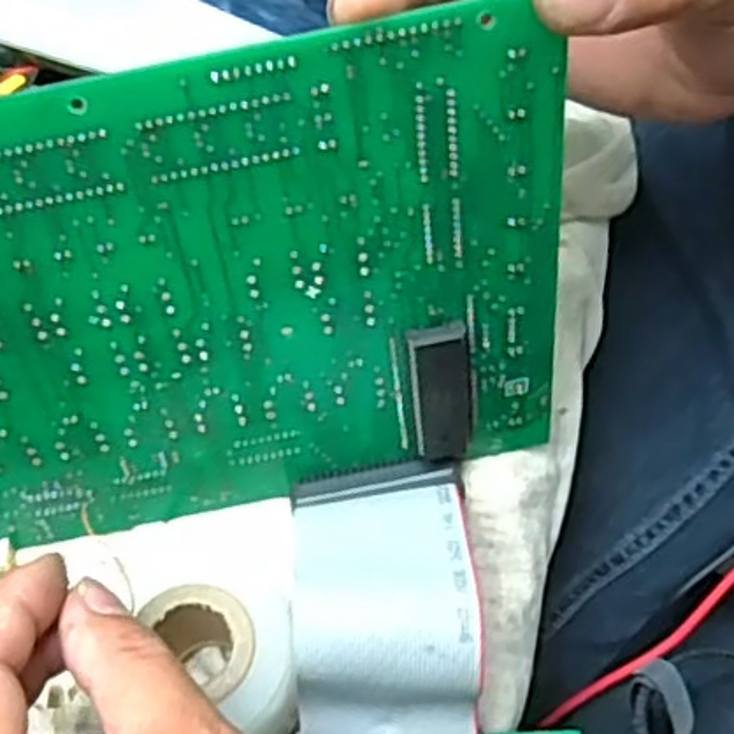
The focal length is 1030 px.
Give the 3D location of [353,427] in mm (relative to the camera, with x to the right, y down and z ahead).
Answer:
(-5, 19, 325)

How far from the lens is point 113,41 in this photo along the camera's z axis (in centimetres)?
47.1

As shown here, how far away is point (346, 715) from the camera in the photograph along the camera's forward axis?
11.63 inches

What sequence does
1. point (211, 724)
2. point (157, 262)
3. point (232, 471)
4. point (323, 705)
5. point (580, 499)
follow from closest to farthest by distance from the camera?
point (211, 724) < point (157, 262) < point (323, 705) < point (232, 471) < point (580, 499)

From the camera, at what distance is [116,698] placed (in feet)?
0.757

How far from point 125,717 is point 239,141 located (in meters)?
0.136

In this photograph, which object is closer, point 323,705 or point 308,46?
point 308,46

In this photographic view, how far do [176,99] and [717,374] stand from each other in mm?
258

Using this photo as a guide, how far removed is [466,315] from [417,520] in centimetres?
6.3

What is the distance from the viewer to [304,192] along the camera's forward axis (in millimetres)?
258

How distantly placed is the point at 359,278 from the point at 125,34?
0.255 metres

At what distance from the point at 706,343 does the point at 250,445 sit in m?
0.193

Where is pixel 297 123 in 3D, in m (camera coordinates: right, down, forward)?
(-0.017, -0.058, 0.244)

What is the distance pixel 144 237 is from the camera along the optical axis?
258 millimetres

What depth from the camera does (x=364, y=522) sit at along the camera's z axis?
0.310 m

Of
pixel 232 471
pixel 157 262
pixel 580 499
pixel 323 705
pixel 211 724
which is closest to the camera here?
pixel 211 724

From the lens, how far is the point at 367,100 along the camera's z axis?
0.244 m

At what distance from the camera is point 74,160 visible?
0.239m

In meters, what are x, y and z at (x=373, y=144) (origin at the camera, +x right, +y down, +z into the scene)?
(0.001, -0.054, 0.252)

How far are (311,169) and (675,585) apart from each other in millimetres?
272

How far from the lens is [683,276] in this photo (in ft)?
1.351

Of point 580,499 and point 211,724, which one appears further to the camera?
point 580,499
